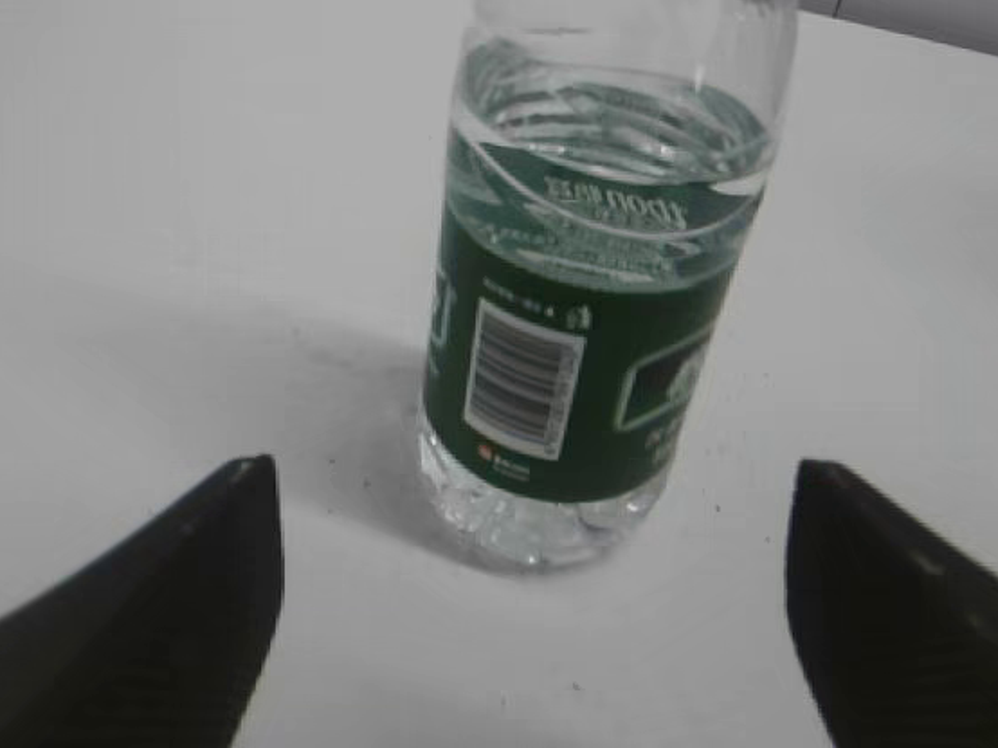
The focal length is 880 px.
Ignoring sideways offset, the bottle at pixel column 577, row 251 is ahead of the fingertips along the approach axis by 4 centimeters.
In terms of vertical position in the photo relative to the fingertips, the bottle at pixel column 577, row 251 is further up.
